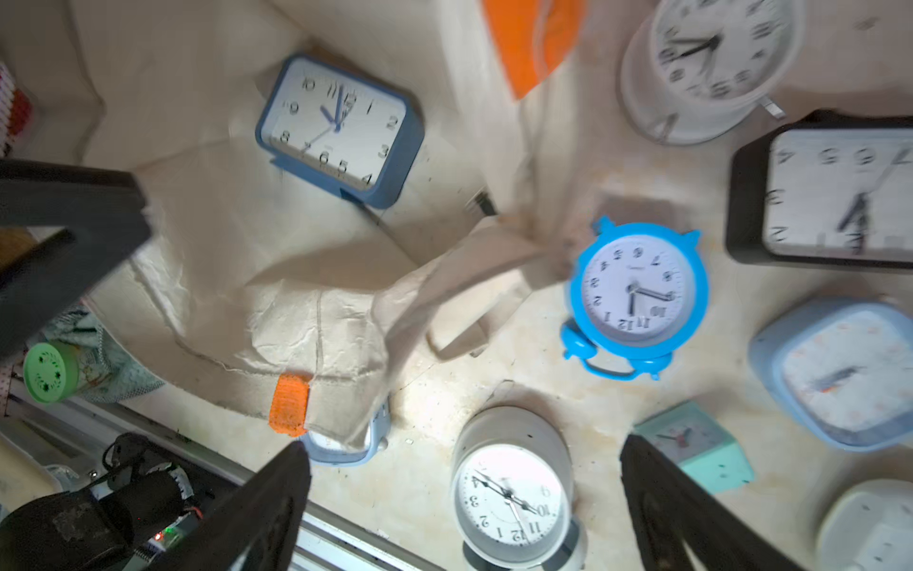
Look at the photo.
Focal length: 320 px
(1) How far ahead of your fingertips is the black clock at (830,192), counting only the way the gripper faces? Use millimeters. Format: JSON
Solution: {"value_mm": 181}
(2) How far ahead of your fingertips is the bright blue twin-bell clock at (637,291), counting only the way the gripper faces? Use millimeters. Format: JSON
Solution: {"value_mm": 174}
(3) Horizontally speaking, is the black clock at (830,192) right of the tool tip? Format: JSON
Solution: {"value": true}
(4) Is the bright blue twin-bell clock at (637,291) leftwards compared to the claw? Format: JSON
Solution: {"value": false}
